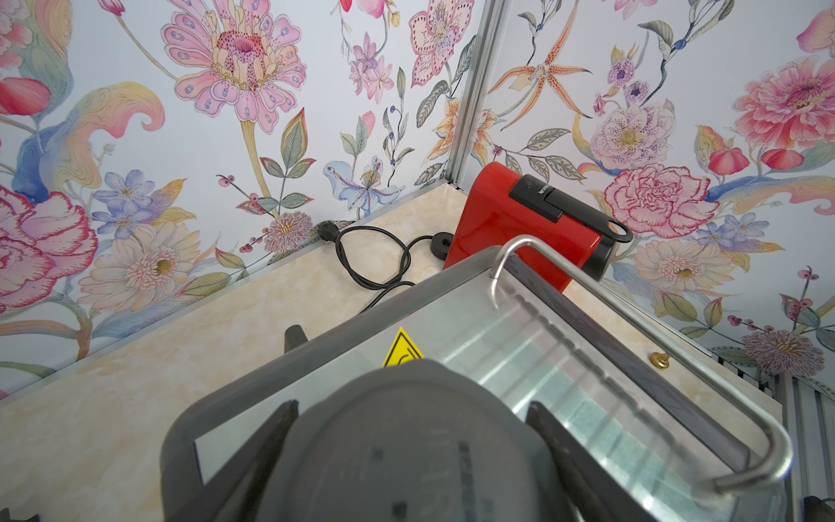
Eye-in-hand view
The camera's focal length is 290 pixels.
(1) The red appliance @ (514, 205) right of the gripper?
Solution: Yes
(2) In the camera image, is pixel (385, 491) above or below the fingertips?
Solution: Below
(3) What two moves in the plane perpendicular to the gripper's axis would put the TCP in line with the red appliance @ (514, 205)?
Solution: 0.139 m to the right / 0.038 m down
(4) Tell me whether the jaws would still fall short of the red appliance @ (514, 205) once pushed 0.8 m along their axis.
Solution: No
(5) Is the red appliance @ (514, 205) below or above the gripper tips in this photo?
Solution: Above
